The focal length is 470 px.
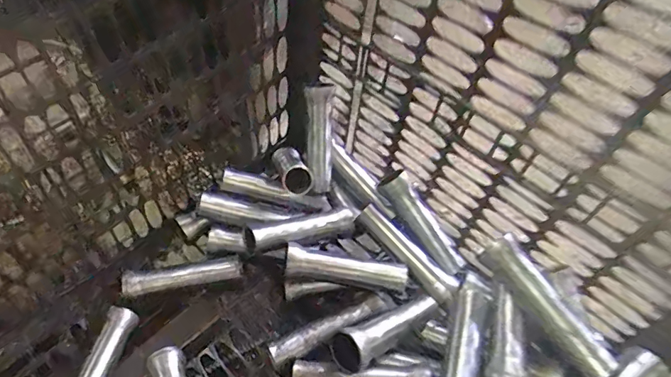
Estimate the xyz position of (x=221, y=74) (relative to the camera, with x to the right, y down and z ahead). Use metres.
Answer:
(-0.176, -0.176, 0.705)

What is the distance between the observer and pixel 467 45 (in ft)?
1.897

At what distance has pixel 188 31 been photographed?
596 mm

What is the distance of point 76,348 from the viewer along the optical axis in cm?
70.8

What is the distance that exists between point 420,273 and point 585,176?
0.288 metres

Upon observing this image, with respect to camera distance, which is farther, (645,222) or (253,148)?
(253,148)

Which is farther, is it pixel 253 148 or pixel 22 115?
pixel 253 148

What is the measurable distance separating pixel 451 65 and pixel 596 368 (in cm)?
40.2

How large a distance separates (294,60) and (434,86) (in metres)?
0.266

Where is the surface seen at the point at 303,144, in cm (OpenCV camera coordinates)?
(-6.5, -8.7, 92.2)

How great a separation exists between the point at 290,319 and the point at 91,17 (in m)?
0.526

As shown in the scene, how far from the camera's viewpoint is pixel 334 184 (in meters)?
0.857

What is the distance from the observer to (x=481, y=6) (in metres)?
0.534

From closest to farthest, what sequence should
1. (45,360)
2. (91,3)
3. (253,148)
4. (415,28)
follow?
(91,3), (415,28), (45,360), (253,148)

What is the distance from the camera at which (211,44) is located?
64.7 centimetres

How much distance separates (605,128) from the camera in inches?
21.05

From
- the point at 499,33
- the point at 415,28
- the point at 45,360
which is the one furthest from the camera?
the point at 45,360

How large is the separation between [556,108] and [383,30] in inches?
9.54

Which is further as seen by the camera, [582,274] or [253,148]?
[253,148]

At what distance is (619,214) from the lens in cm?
58.0

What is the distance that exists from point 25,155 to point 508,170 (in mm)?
615

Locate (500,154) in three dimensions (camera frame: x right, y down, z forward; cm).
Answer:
(21.6, -4.6, 64.8)

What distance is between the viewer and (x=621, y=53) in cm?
47.7
